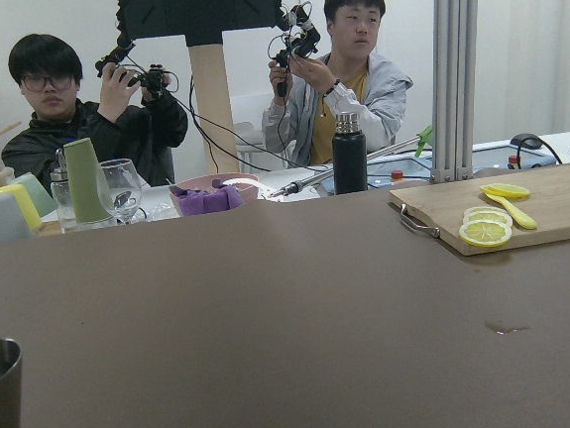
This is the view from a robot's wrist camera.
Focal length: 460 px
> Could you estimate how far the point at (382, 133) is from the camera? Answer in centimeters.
148.1
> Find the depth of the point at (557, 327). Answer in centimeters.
39.1
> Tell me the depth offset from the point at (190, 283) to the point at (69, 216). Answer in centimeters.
40.2
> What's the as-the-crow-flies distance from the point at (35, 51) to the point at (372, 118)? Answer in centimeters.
102.9
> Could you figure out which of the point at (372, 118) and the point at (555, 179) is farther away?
point at (372, 118)
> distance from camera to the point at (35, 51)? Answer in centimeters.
136.4
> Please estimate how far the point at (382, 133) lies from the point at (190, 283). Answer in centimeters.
108.4
